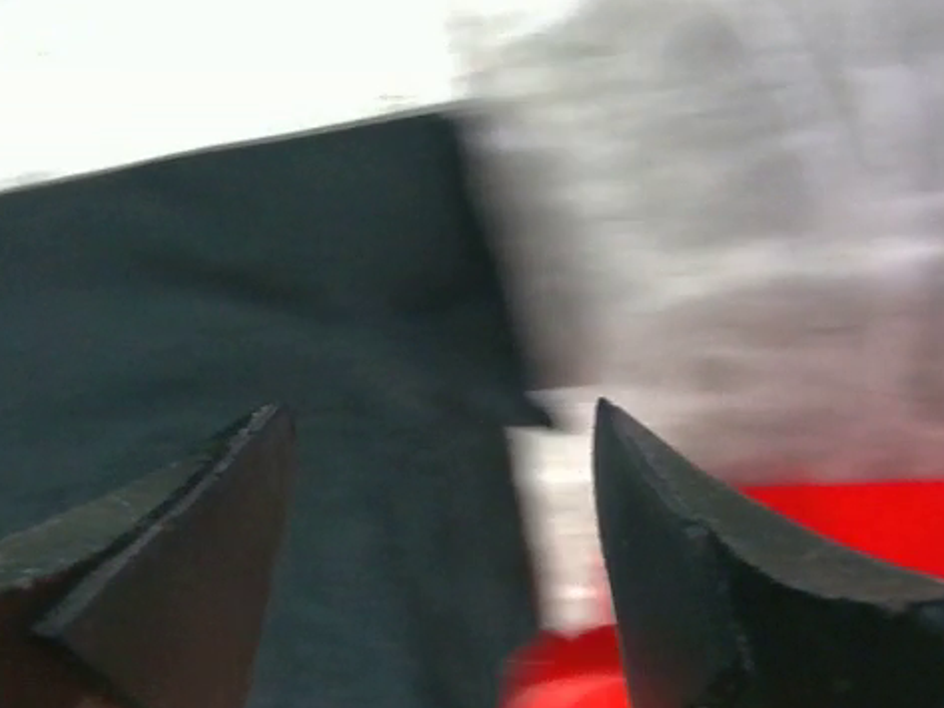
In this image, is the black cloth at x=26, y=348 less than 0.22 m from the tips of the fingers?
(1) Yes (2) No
1
